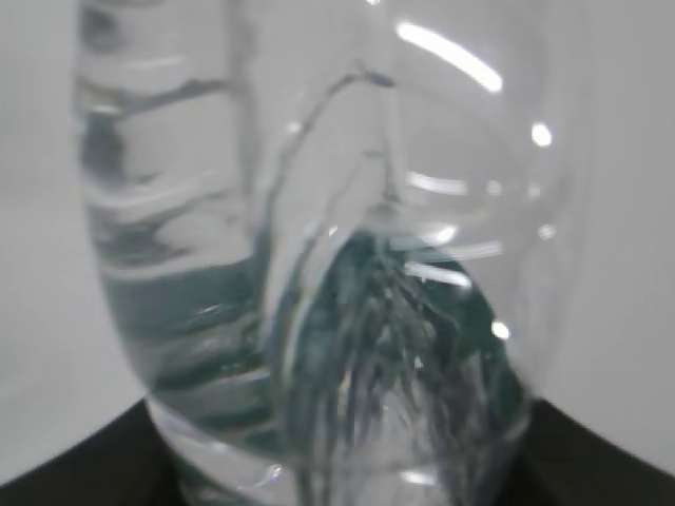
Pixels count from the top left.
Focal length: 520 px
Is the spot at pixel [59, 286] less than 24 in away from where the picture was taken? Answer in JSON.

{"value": true}

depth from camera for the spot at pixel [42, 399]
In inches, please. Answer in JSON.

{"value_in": 9.3}

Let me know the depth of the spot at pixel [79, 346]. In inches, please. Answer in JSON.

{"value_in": 10.1}

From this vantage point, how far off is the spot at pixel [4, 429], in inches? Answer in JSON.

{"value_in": 8.5}

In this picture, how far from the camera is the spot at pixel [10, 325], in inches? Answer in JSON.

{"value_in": 8.6}

